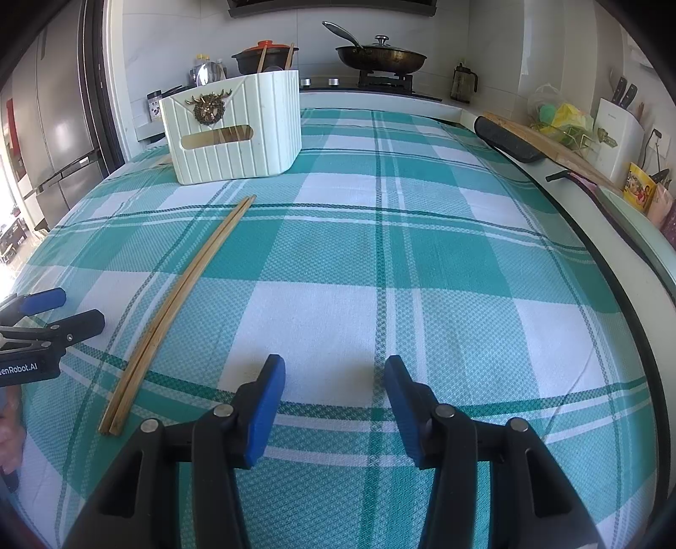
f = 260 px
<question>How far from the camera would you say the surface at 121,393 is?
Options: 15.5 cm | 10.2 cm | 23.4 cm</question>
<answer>10.2 cm</answer>
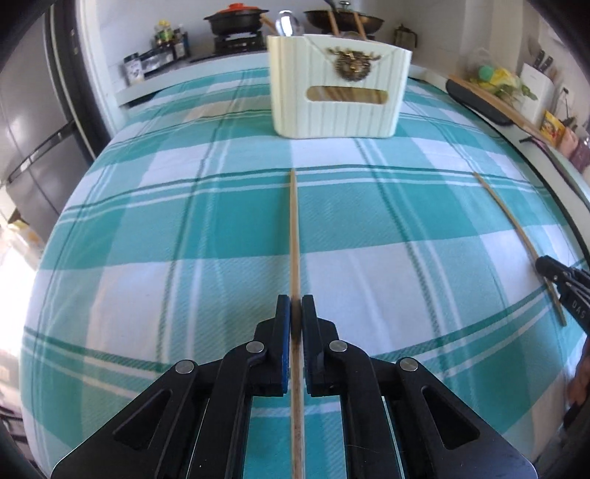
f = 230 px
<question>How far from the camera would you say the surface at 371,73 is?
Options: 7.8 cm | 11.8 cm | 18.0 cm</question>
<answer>18.0 cm</answer>
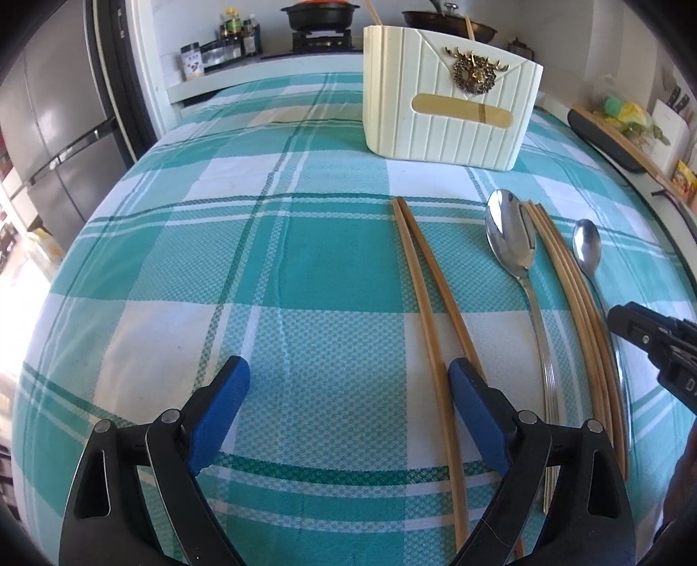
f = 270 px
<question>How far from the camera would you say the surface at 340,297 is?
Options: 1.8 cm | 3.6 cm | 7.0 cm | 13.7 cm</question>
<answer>13.7 cm</answer>
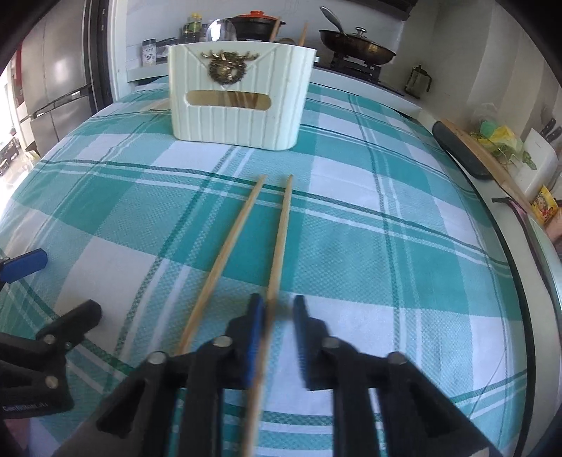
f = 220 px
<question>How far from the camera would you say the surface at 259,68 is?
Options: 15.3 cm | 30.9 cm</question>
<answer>15.3 cm</answer>
